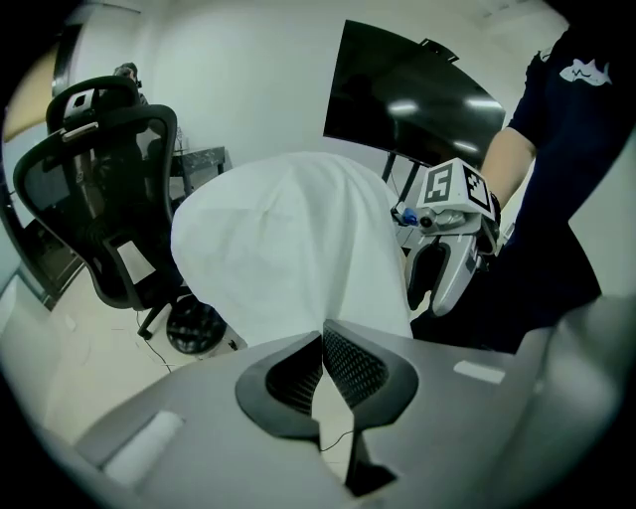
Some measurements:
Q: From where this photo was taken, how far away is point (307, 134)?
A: 101.0 centimeters
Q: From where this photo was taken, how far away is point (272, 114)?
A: 90.7 centimeters
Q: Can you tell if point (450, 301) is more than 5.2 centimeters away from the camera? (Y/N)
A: Y
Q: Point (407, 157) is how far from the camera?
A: 72.8 centimeters
